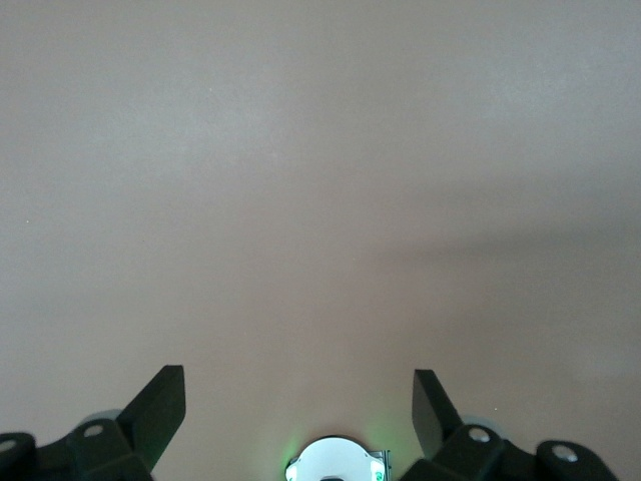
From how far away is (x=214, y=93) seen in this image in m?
0.592

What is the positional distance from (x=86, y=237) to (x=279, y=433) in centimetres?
49.2

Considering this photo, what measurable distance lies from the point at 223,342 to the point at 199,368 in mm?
71

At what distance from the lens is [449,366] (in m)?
0.686

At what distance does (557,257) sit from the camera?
63.6 centimetres

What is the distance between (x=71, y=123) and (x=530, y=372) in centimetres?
87.6

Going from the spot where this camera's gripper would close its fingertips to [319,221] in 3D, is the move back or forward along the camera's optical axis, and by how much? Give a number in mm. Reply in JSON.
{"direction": "forward", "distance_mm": 469}

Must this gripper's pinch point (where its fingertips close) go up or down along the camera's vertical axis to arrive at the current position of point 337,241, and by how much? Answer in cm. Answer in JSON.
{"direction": "up", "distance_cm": 6.9}

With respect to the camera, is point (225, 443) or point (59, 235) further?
point (225, 443)

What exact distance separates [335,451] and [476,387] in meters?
0.284

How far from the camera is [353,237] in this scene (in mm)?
638

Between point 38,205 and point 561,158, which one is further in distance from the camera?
point 38,205

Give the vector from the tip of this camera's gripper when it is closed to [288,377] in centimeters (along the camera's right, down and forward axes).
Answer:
(-5.2, 17.7, 53.6)

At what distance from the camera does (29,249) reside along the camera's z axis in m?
0.657

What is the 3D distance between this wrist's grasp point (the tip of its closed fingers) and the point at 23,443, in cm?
9.4

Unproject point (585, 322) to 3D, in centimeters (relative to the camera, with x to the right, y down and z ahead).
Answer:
(45.0, 13.3, 66.1)

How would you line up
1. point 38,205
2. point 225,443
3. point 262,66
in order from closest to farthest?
1. point 262,66
2. point 38,205
3. point 225,443

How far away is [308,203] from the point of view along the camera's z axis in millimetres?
627

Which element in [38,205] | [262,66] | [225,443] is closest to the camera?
[262,66]

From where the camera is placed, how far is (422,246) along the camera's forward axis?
63.8 cm

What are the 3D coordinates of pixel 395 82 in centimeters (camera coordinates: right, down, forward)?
(10.8, -24.4, 58.2)

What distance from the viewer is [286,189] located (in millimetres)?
623

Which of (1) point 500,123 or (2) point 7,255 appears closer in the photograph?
(1) point 500,123

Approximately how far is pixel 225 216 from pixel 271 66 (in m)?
0.243

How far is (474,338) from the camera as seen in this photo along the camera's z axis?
673 millimetres

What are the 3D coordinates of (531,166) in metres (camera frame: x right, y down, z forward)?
(0.325, -0.122, 0.604)

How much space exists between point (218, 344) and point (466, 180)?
0.503 m
